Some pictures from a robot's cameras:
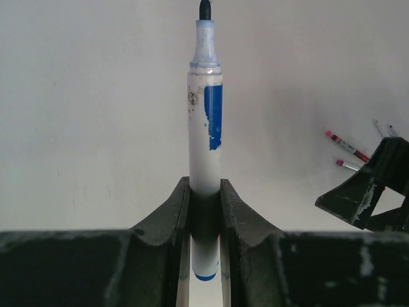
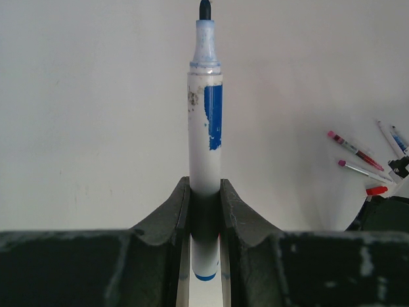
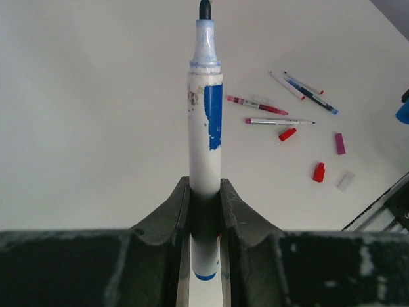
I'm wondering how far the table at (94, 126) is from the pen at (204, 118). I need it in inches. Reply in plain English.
My estimate is 14.3 in.
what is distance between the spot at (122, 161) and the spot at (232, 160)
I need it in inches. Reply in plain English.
They're about 7.0 in apart.
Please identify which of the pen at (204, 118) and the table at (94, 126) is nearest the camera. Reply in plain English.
Going with the pen.
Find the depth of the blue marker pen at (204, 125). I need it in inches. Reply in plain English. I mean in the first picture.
4.2 in or so.
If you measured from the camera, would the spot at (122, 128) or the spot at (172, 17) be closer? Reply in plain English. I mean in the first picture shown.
The spot at (122, 128) is the nearer one.
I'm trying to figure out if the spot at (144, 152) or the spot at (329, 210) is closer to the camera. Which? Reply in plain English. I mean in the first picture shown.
The spot at (329, 210) is the nearer one.
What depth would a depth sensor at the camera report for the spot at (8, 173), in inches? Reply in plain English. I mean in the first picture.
14.3 in, roughly.
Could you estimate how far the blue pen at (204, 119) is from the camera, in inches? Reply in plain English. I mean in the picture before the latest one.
About 4.1 in.
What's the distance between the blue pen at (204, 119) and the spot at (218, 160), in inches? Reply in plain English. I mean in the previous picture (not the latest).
Just about 0.8 in.
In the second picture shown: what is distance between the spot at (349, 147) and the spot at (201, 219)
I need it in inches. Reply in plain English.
Roughly 16.3 in.
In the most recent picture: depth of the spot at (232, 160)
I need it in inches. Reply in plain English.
Looks like 17.1 in.
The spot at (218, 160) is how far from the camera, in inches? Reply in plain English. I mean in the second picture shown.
It's 4.5 in away.
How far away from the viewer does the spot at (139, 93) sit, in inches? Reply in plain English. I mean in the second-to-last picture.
The spot at (139, 93) sits about 16.6 in away.
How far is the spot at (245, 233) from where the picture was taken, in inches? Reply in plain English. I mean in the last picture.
2.9 in or so.
